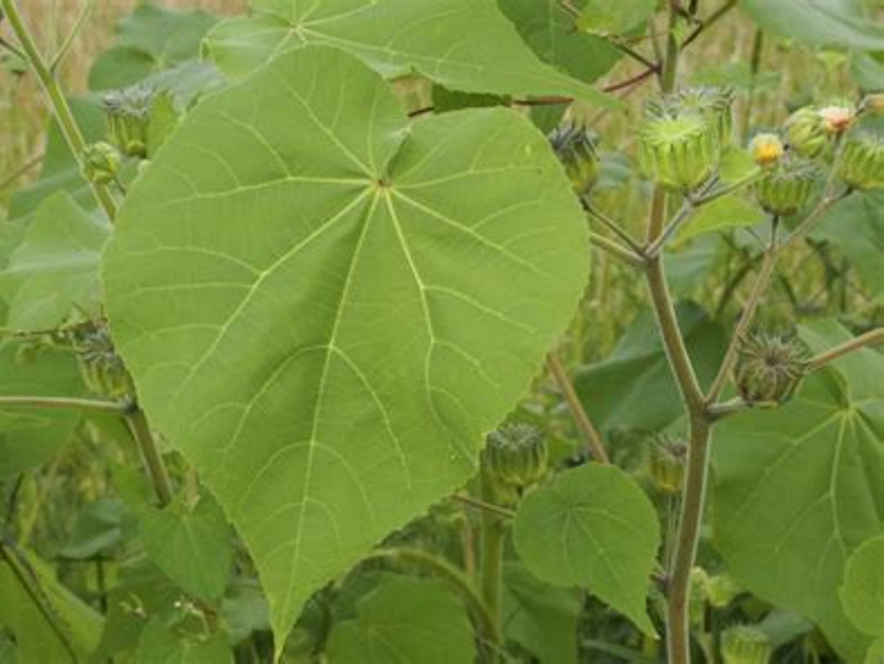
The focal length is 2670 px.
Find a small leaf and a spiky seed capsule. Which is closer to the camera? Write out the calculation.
Small leaf: pixel (593, 537), depth ≈ 78.0 cm
Spiky seed capsule: pixel (678, 151), depth ≈ 69.1 cm
Comparison: 69.1 < 78.0
Closer to the camera: spiky seed capsule
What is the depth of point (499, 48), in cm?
72.4
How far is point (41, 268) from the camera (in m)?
0.805
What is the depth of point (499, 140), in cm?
65.9
